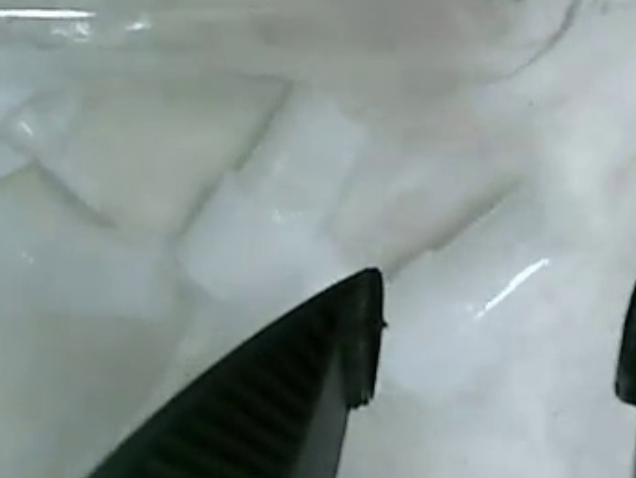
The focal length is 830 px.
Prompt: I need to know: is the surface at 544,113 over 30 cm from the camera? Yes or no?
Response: no

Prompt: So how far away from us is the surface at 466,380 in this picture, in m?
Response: The camera is 0.163 m from the surface at 466,380.

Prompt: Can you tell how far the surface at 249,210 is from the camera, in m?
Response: That's 0.166 m.

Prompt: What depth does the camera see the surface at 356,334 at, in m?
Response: I'd say 0.126 m.

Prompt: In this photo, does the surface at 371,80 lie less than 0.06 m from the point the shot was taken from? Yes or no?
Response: no

